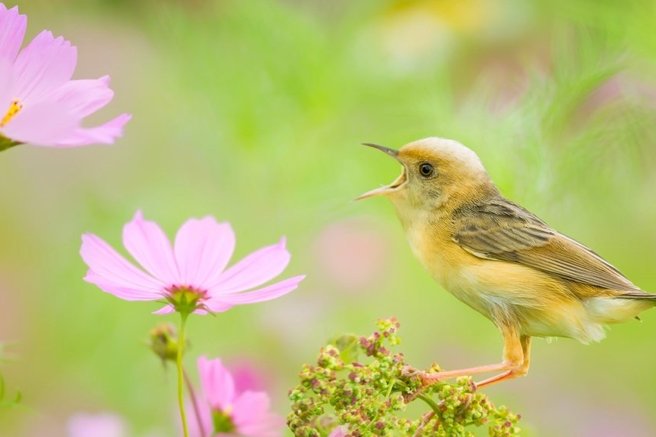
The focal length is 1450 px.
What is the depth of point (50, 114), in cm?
36.8
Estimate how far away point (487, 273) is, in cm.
47.5
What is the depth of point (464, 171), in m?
0.503
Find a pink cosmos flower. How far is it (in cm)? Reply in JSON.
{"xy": [185, 267], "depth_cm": 40.2}
